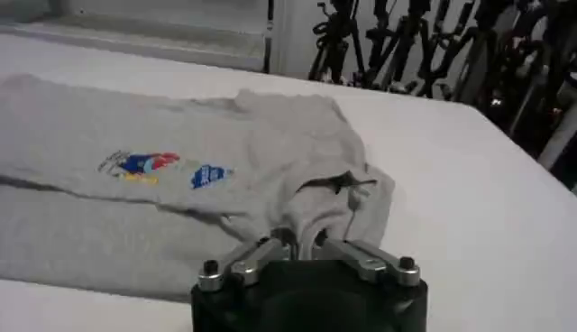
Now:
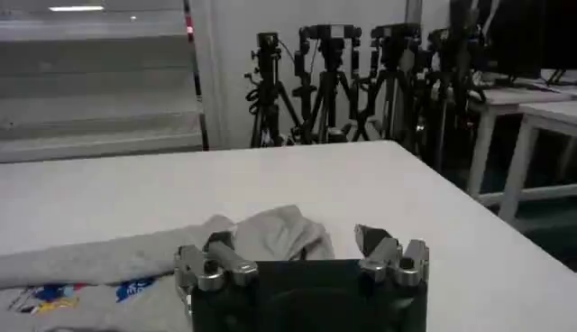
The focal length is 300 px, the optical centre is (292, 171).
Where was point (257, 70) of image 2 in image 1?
[332, 2]
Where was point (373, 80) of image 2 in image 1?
[456, 38]
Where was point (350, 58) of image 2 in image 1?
[438, 6]
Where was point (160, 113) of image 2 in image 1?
[223, 29]
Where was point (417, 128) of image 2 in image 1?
[493, 102]
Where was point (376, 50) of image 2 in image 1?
[471, 2]
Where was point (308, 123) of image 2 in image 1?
[373, 70]
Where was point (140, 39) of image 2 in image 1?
out of view
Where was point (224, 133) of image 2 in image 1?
[281, 61]
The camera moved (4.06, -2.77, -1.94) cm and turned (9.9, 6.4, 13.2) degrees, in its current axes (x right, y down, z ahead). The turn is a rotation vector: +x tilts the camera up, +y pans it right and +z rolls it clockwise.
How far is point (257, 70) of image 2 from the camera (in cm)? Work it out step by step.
Match in image 1: (332, 2)
Lens distortion: small
With the camera's turn undone = (332, 2) rotated by (-9.9, -6.4, -13.2) degrees = (266, 64)
Shift in x = 266 - 257 = 9 px, too small to triangulate
Estimated depth: about 119.6 cm
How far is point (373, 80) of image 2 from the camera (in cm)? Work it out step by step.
Match in image 1: (456, 38)
Lens distortion: small
With the camera's turn undone = (456, 38) rotated by (-9.9, -6.4, -13.2) degrees = (381, 74)
Shift in x = 381 - 373 = 8 px, too small to triangulate
Estimated depth: about 139.1 cm
